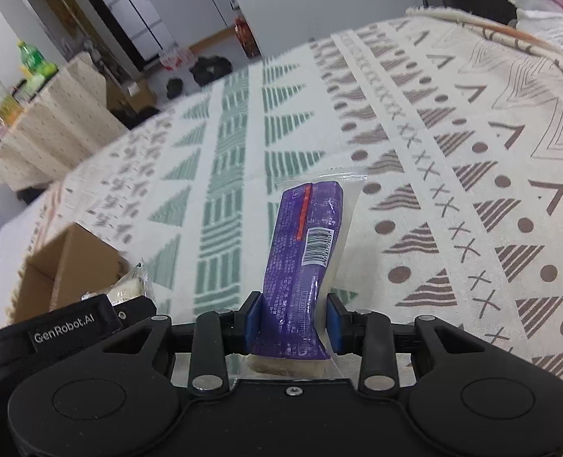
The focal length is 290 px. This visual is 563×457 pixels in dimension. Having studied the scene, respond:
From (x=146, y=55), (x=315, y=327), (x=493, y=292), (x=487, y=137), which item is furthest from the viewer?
(x=146, y=55)

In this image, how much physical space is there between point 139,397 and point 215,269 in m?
0.235

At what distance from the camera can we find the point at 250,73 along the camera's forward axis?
19.66 inches

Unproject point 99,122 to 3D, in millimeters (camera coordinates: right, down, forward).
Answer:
(-624, -359, 807)

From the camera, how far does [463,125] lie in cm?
25.1

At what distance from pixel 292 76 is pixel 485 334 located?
1.449 ft

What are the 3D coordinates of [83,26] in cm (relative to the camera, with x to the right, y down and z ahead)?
(-215.4, -214.0, 200.6)

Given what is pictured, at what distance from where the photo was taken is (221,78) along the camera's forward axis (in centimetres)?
164.4

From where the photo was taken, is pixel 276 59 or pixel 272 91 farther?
pixel 276 59

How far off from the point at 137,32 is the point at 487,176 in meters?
3.458

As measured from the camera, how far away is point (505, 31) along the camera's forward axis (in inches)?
10.41

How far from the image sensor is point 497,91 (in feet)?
0.815

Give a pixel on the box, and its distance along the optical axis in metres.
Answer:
[70,268], 0.239 metres

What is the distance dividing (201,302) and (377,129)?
0.258 m

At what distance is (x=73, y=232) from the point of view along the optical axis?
26.0 cm

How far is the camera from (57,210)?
0.591m

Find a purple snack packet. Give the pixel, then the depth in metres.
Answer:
(306, 252), 0.135 metres

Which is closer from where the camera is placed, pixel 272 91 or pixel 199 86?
pixel 272 91

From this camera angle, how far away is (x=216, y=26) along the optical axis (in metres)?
2.100
